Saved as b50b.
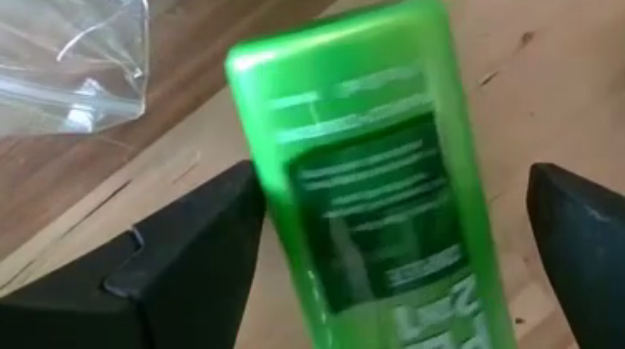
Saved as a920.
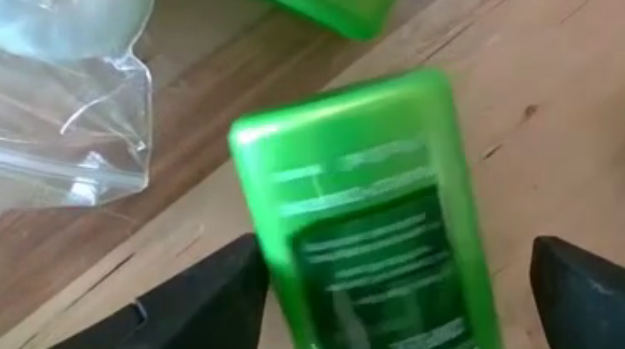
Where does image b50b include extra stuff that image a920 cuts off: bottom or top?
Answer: bottom
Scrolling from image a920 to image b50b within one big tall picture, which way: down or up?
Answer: down
